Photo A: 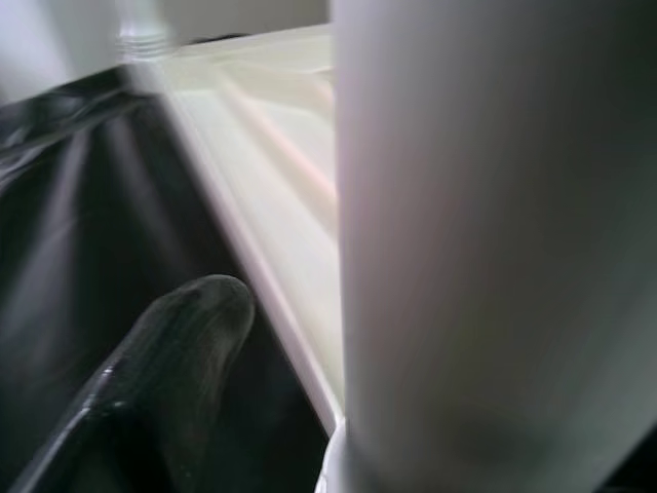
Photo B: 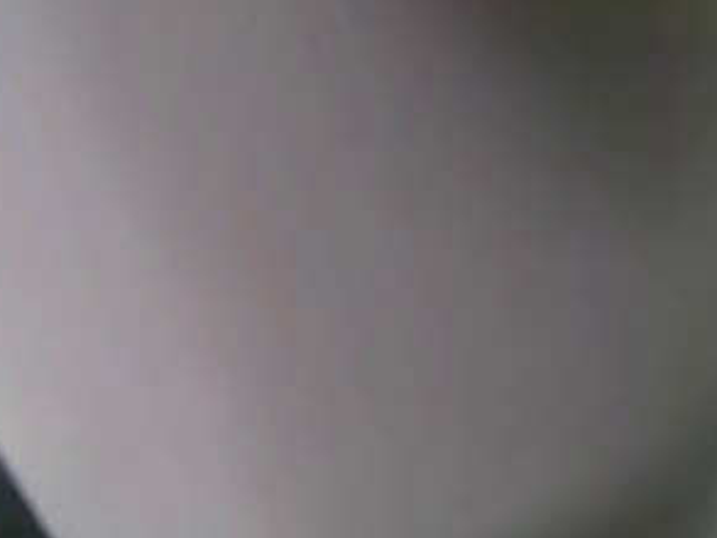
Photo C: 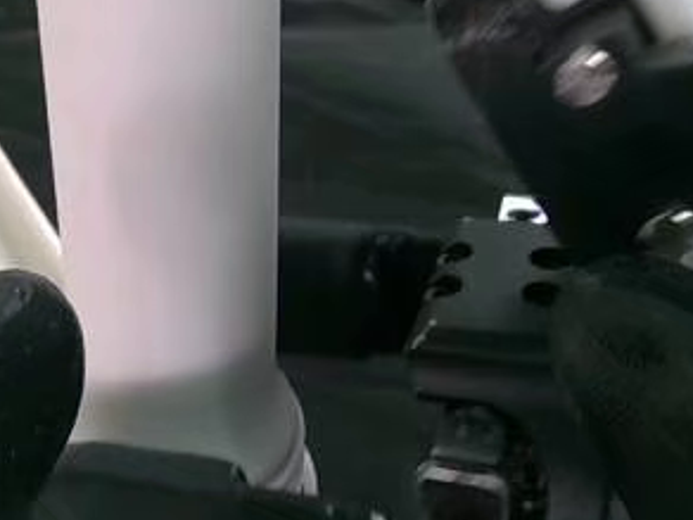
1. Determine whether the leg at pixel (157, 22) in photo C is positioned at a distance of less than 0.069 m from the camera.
no
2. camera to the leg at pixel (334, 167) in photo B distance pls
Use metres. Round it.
0.05 m
